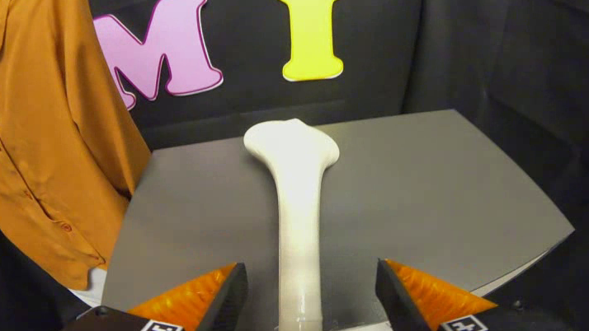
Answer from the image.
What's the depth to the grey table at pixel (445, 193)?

approx. 26.1 centimetres

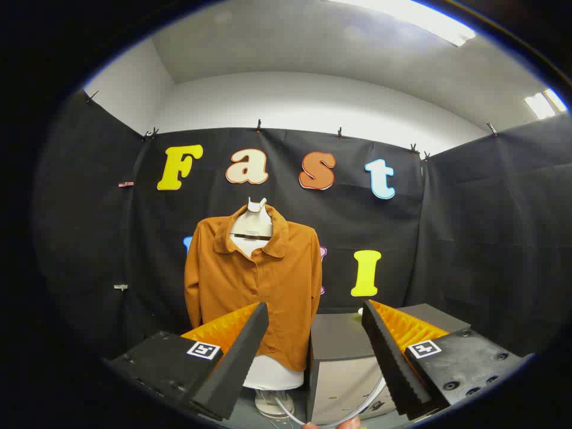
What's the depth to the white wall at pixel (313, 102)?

approx. 119.7 centimetres

